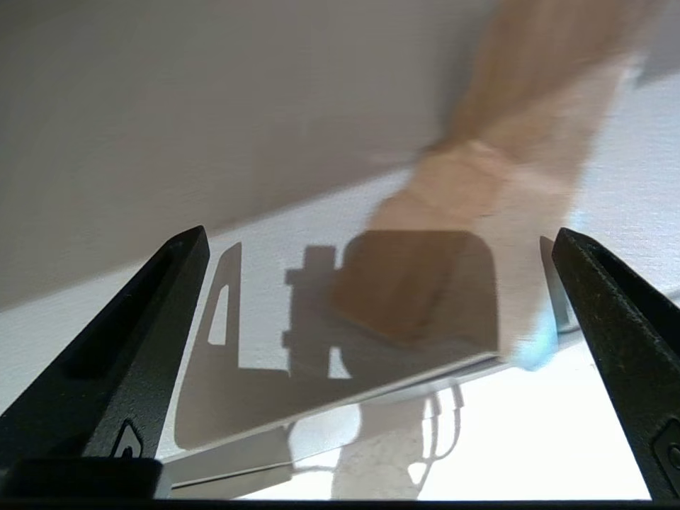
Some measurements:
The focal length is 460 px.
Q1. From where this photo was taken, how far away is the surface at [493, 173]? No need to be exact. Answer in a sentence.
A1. The depth is 7 in.

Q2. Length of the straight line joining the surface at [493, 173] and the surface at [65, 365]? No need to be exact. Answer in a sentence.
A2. That's roughly 6 in.

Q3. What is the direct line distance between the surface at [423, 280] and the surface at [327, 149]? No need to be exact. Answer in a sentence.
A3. I'd say 3 in.

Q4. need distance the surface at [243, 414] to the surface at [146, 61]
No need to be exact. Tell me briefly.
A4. Somewhere around 7 in.

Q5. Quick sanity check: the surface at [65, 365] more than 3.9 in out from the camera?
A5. No.

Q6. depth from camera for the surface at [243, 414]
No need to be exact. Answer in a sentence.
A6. It's about 6 in away.

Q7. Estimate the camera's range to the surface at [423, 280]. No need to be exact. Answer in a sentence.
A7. Its depth is about 6 in.

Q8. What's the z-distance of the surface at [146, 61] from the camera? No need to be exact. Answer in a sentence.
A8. The camera is 9 in from the surface at [146, 61].

